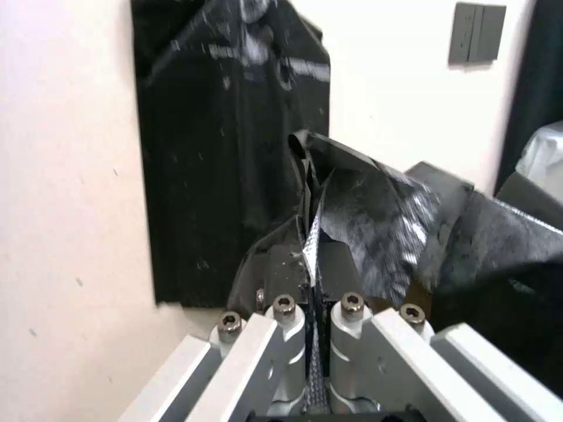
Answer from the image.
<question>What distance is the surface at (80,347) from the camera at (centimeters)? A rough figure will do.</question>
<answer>42 cm</answer>
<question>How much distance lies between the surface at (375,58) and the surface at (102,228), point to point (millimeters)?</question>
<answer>451 mm</answer>
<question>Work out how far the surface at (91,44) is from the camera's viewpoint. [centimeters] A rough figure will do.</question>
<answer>33 cm</answer>
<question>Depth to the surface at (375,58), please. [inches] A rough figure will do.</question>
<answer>18 in</answer>
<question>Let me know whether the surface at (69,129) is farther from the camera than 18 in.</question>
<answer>no</answer>
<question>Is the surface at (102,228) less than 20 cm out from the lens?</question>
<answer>no</answer>
